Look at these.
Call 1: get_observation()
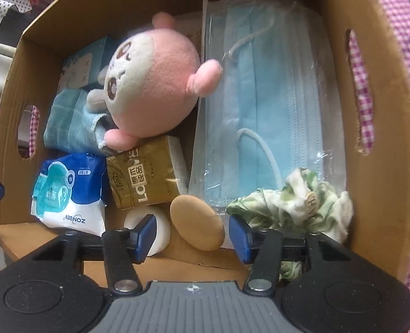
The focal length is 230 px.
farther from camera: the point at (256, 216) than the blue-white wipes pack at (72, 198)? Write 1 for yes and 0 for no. 0
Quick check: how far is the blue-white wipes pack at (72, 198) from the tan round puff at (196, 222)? Roughly 14.0 cm in a straight line.
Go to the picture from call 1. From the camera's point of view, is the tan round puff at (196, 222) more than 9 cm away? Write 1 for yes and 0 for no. 1
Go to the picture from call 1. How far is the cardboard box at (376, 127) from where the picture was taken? Its depth is about 8.6 cm.
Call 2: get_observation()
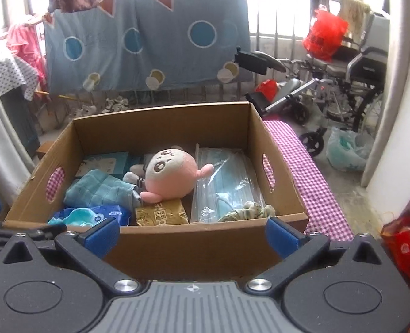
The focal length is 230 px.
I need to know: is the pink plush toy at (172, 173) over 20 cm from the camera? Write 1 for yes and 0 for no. 1
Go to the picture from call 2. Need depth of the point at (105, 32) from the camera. Estimated at 141.6 cm.
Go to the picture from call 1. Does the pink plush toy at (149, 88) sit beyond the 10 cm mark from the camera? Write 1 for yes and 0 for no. 1
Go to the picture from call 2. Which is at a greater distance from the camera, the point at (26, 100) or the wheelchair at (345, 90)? The point at (26, 100) is the more distant one.
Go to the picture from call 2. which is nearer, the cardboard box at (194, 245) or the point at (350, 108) The cardboard box at (194, 245), it seems.
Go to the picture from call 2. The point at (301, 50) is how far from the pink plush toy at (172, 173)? Around 169.9 cm, point to point.
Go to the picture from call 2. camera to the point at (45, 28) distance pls 131.7 cm.
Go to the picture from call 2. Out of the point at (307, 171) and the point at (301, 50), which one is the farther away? My answer is the point at (301, 50).
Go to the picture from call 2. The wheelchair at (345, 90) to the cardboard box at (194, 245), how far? Straight line: 109.4 cm.
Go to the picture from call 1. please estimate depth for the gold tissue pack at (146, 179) The depth is 18.7 cm.
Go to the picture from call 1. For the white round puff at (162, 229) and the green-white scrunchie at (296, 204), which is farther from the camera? It's the white round puff.
